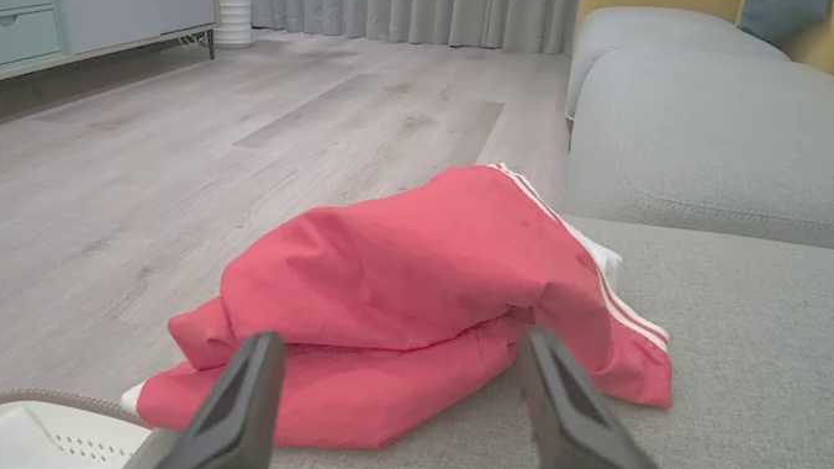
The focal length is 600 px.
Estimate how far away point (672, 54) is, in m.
1.367
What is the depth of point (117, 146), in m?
1.774
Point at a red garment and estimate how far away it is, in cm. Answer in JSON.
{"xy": [400, 283], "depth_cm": 27.8}
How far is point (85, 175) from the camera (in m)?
1.574
